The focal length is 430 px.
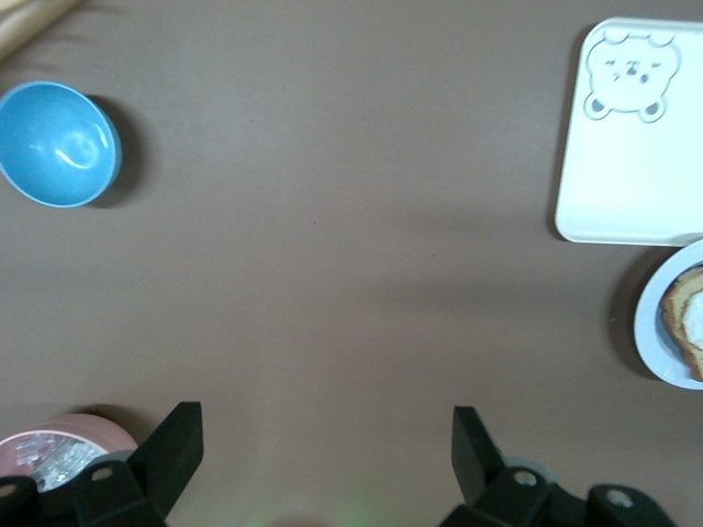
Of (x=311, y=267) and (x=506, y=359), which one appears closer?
(x=311, y=267)

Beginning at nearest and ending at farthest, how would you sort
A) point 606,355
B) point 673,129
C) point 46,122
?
point 46,122, point 673,129, point 606,355

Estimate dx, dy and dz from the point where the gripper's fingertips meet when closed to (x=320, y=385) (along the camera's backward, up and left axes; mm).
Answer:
(-444, -106, 39)

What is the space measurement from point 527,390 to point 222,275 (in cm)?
46.4

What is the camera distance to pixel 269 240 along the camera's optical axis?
1.826ft

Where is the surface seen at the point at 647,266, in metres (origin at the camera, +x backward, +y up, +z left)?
(-0.581, 0.003, -0.402)

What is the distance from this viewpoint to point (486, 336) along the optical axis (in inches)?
23.52

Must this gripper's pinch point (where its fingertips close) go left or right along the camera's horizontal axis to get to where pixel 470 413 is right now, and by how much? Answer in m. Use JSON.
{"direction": "right", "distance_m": 0.049}

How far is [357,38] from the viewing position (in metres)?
0.503

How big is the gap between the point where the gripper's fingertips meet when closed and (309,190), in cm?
41.5

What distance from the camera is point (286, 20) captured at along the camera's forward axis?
0.495 metres

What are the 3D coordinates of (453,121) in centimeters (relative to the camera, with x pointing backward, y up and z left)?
(-52.8, 18.3, -12.2)

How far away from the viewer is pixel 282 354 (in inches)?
23.42

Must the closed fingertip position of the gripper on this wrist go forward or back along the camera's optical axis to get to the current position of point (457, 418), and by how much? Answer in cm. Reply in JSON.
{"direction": "back", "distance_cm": 1.9}

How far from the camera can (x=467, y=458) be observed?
130 millimetres

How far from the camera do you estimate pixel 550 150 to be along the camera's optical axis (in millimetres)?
540

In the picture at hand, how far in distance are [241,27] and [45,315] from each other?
45.5 centimetres

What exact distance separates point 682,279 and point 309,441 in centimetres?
56.1

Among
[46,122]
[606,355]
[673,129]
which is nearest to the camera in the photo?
[46,122]

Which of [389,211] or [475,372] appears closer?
[389,211]

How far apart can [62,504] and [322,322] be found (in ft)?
1.594

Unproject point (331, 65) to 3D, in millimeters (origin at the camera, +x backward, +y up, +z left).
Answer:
(-509, 244, 29)

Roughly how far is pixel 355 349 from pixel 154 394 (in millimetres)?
294

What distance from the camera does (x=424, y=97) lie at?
521 millimetres

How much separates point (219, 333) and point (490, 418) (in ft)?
1.353

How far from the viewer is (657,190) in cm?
55.5
